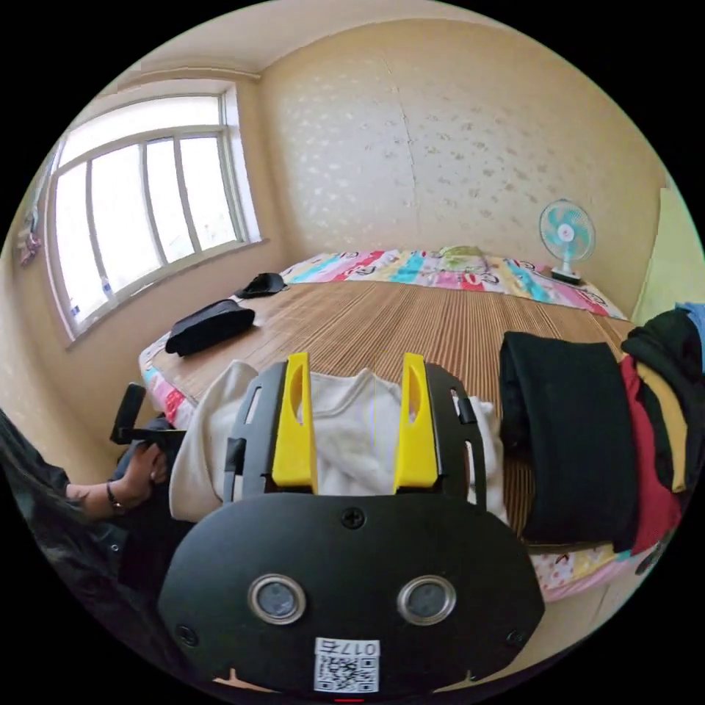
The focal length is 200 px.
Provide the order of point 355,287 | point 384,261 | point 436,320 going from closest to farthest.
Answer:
point 436,320
point 355,287
point 384,261

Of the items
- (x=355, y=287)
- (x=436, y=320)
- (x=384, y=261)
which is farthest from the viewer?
(x=384, y=261)

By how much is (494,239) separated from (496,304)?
899 mm

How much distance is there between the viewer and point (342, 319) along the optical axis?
2.067ft

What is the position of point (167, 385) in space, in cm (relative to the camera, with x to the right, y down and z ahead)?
(-54.2, 7.9, 46.0)

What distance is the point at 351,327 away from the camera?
57.9cm

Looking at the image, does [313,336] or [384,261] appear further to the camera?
[384,261]

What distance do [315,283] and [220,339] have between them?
55.7cm

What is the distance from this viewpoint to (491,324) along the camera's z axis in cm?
49.5

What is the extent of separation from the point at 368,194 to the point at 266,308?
3.937ft

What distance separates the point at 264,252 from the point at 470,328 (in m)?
1.819

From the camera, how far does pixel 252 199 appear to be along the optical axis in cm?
135.6

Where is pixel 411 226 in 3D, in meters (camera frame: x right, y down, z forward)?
(0.433, -0.955, 1.275)

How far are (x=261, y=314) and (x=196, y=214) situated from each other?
1.383 metres

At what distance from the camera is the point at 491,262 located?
1022 millimetres

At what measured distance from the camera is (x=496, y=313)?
0.540m

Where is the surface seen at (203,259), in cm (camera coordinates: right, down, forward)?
(-113.4, -76.0, 122.9)

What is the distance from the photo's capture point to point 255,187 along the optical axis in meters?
1.333

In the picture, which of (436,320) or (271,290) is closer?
(436,320)

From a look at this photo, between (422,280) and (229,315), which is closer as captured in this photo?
(229,315)

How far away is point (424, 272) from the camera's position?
97.7 centimetres

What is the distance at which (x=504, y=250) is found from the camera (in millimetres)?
1055

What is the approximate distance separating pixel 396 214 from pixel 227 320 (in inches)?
53.07
